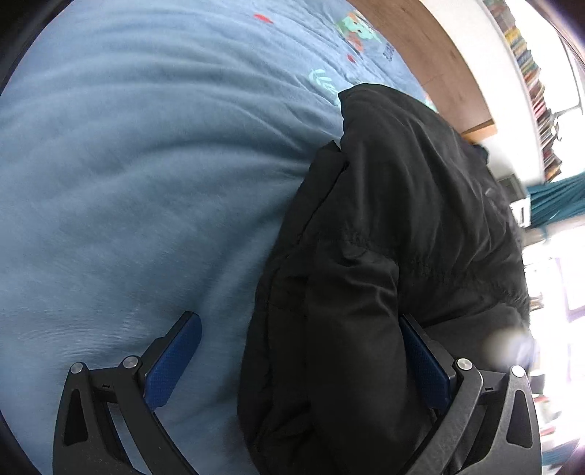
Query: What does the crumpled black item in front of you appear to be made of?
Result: Soft fabric
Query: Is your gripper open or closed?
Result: Open
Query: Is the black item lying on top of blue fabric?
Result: Yes
Query: Could you estimate how far the blue bedspread at pixel (139, 190) is from the camera?
Result: 0.095 m
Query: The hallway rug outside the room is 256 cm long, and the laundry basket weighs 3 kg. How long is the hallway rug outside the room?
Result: The hallway rug is 256 cm long.
Query: the depth at the point at (234, 178)?
Result: 0.134 m
